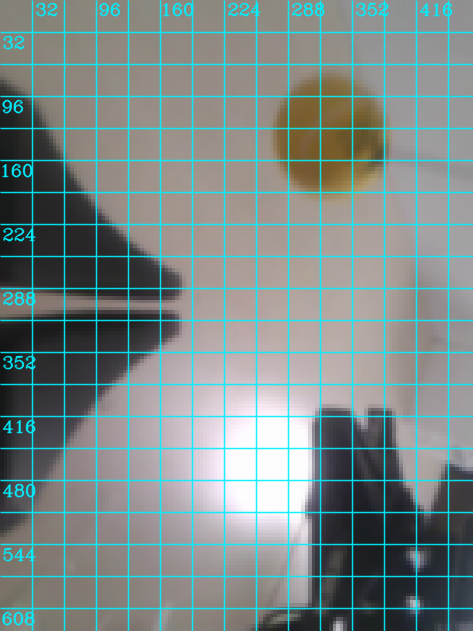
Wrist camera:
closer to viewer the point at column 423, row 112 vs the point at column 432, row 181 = point at column 423, row 112
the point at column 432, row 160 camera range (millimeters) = 712
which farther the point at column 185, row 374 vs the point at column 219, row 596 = point at column 219, row 596
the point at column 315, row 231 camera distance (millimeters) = 614
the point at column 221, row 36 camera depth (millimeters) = 413
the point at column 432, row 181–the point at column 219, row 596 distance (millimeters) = 648
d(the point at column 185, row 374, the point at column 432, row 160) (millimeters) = 497
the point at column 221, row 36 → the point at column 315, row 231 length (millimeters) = 260
